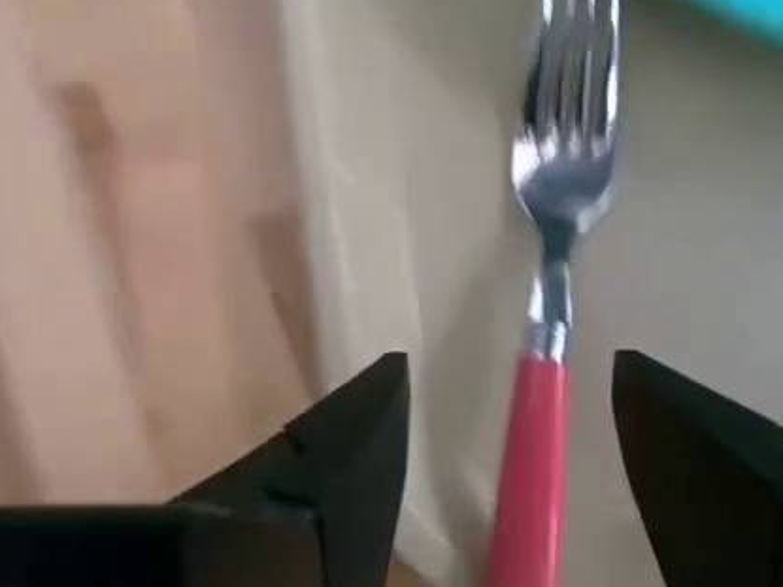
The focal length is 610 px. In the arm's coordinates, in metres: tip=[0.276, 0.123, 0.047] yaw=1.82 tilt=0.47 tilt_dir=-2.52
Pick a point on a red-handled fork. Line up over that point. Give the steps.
Red-handled fork: at (548, 365)
Going straight down, the gripper lands at: (538, 358)
Error right in the picture ≈ 0.003 m
Error up in the picture ≈ -0.002 m
Picture right, in the arm's axes = (cos(yaw), sin(yaw)) = (cos(1.82), sin(1.82)) = (-0.247, 0.969)
Picture up, in the arm's axes = (-sin(yaw), cos(yaw)) = (-0.969, -0.247)
Move = error right · picture right + error up · picture up = 0.003 · (-0.247, 0.969) + (-0.002) · (-0.969, -0.247) = (0.001, 0.003) m
New position = tip + move = (0.276, 0.123) + (0.001, 0.003) = (0.277, 0.126) m
Distance to move = √(0.001² + 0.003²) = 0.003 m
Already lined up (within 0.02 m)? 0.003 < 0.02, so yes
